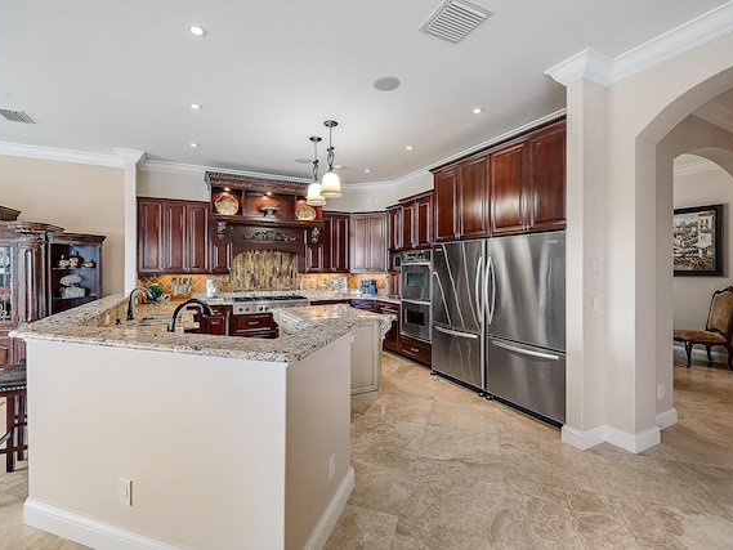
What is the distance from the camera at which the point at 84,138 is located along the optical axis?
4292mm

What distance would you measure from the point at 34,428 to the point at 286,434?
1.47m

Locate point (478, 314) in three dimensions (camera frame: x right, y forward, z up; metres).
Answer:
(1.16, 3.92, -0.42)

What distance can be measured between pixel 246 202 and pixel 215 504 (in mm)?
4785

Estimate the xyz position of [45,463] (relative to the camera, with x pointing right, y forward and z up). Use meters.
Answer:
(-1.66, 1.88, -0.97)

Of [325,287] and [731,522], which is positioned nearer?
[731,522]

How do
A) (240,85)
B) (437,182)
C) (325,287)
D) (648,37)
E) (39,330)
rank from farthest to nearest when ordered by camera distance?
(325,287), (437,182), (240,85), (648,37), (39,330)

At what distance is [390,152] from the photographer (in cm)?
501

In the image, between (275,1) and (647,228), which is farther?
(647,228)

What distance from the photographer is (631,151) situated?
2.81 m

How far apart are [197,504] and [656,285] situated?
3603 mm

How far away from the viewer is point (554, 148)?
10.3 ft

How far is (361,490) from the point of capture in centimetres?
230

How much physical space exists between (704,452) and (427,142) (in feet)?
12.7

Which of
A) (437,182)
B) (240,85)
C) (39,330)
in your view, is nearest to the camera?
(39,330)

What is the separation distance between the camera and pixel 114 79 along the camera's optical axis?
9.86ft

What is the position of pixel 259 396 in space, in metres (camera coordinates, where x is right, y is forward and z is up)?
(-0.43, 1.50, -0.49)

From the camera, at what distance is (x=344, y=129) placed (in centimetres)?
417

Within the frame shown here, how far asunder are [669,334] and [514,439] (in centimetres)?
166

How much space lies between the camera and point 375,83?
123 inches

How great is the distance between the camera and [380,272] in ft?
21.3

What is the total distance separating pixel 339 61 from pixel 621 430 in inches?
140

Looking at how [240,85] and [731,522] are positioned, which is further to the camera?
[240,85]
